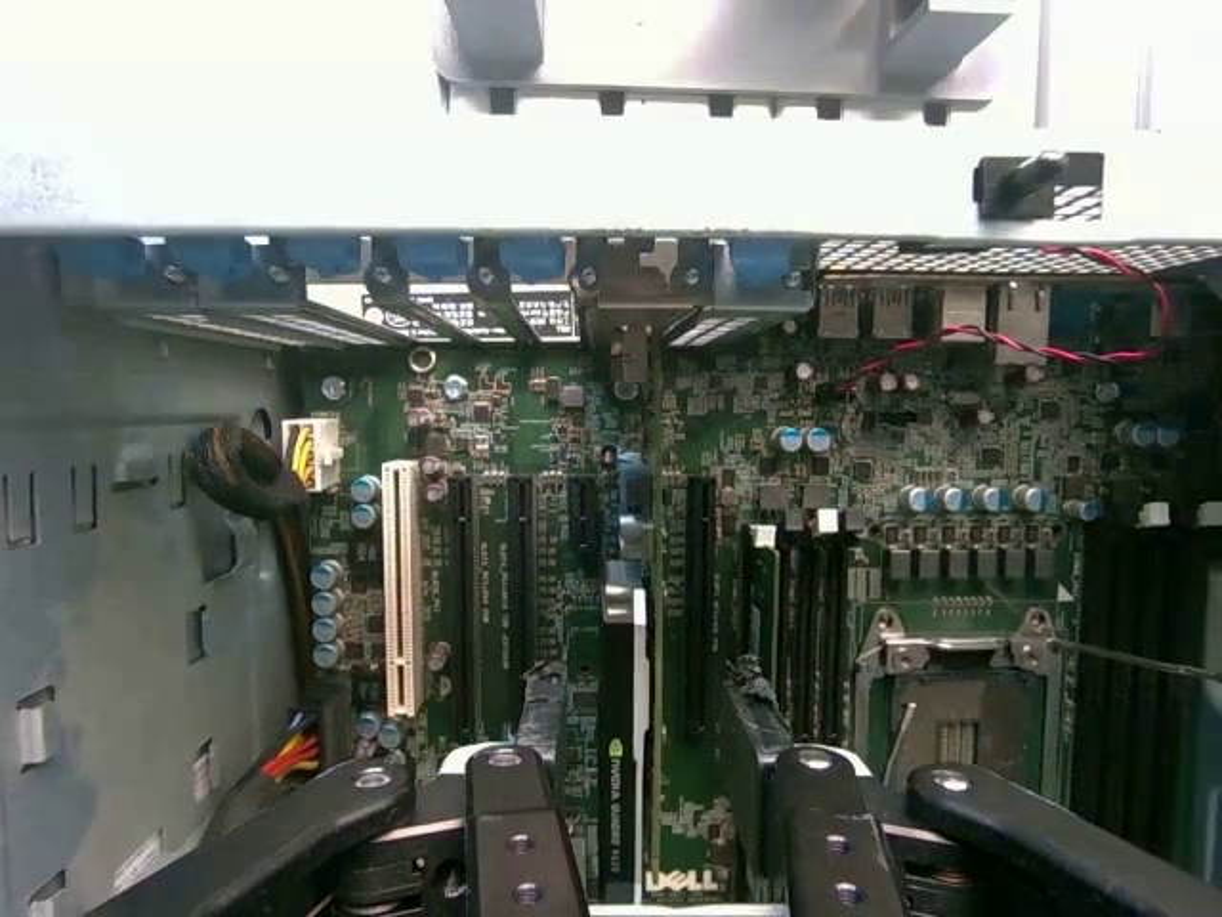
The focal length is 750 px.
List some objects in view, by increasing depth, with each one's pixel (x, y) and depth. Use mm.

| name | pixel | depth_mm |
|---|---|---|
| black cable bundle | [230, 463] | 196 |
| blue capacitor | [365, 490] | 252 |
| blue capacitor | [363, 516] | 253 |
| blue capacitor | [325, 575] | 254 |
| blue capacitor | [325, 602] | 254 |
| blue capacitor | [789, 440] | 254 |
| blue capacitor | [818, 440] | 255 |
| blue capacitor | [325, 629] | 255 |
| blue capacitor | [325, 656] | 255 |
| blue capacitor | [949, 499] | 256 |
| blue capacitor | [911, 497] | 256 |
| blue capacitor | [369, 723] | 258 |
| blue capacitor | [1033, 499] | 258 |
| blue capacitor | [984, 497] | 258 |
| blue capacitor | [1083, 509] | 260 |
| blue capacitor | [390, 734] | 260 |
| blue capacitor | [1129, 432] | 260 |
| blue capacitor | [1167, 436] | 261 |
| green computer motherboard | [894, 553] | 261 |

